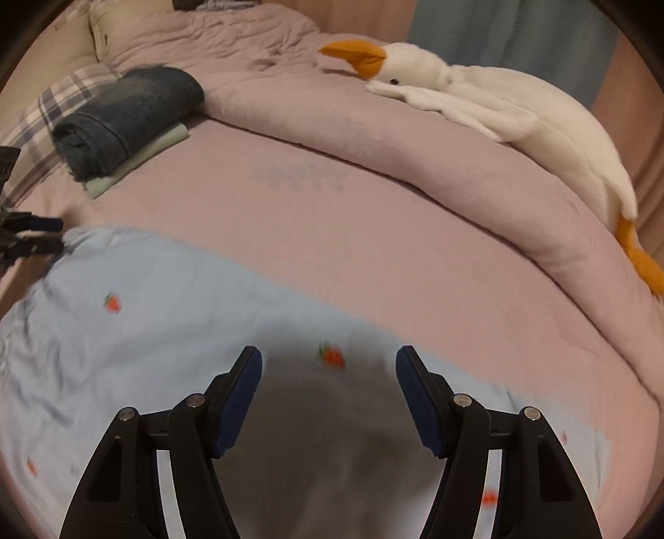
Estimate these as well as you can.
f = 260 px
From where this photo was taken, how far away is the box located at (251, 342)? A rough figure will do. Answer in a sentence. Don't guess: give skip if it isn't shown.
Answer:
skip
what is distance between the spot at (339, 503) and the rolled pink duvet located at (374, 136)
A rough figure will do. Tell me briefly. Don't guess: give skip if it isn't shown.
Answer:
About 13 in.
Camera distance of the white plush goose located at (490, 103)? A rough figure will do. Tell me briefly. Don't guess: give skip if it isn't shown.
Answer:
Roughly 11 in.
